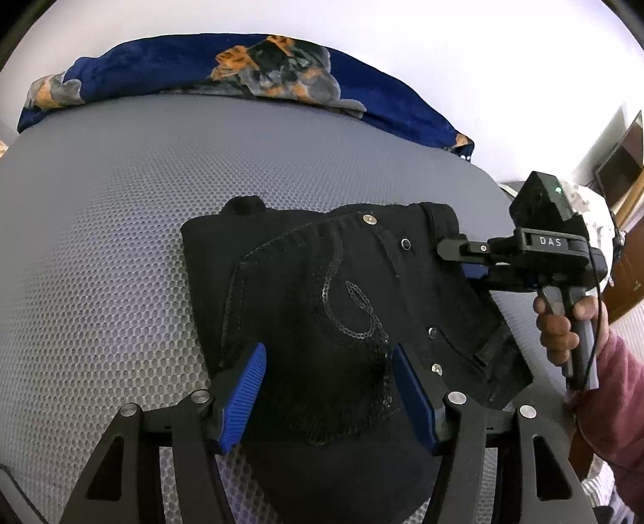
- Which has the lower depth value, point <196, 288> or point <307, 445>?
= point <307, 445>
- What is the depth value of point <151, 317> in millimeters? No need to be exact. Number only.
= 153
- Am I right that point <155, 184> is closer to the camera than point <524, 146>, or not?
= yes
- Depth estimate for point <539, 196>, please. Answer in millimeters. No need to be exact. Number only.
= 180
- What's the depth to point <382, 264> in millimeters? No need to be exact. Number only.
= 173
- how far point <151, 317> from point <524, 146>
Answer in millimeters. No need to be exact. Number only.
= 1071
